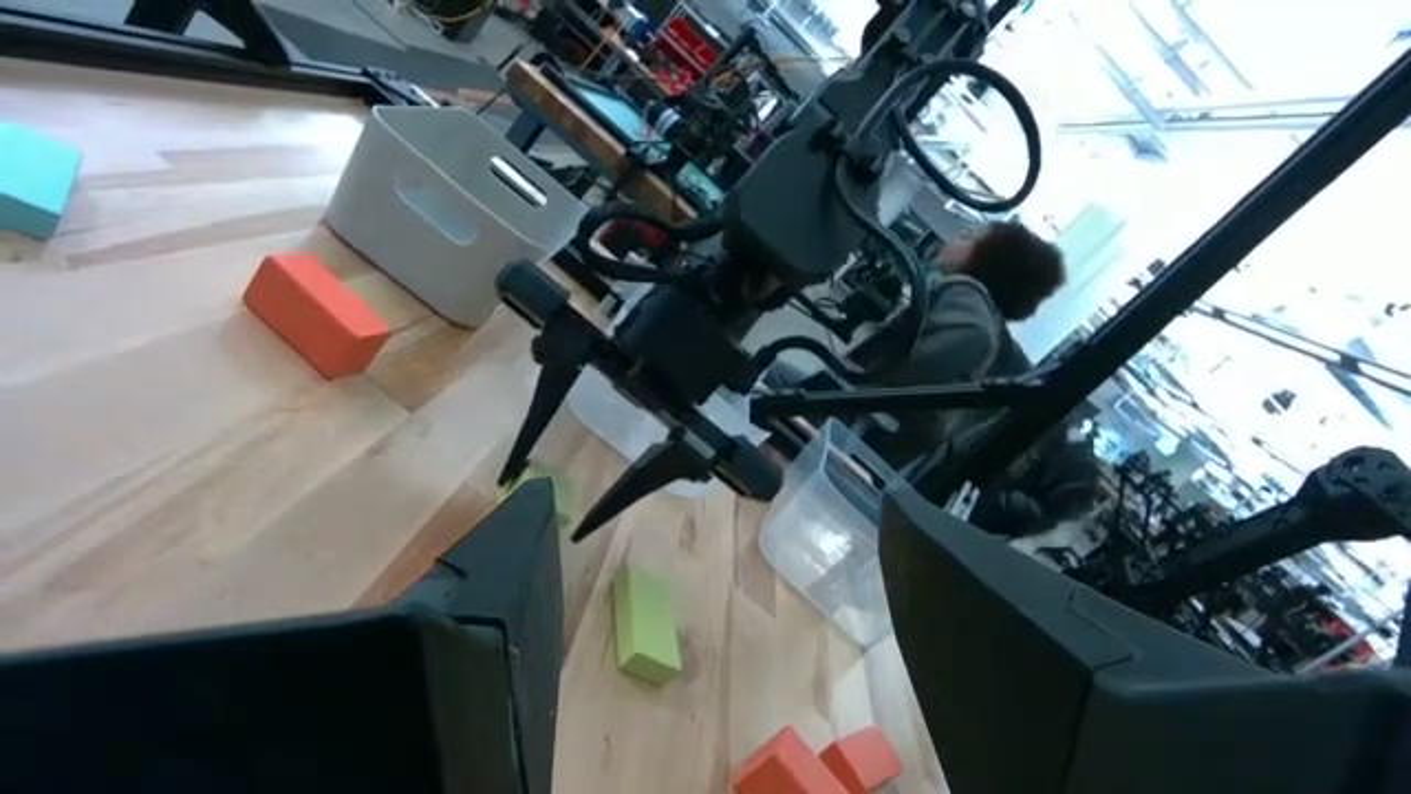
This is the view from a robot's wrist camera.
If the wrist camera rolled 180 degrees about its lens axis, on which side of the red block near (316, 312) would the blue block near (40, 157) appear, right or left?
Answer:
right
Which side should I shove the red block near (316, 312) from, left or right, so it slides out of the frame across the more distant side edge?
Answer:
left
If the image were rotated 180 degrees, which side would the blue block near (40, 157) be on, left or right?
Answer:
right
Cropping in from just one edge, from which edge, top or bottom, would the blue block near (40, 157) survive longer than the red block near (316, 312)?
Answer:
bottom
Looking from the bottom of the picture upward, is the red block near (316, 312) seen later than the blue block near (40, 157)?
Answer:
no
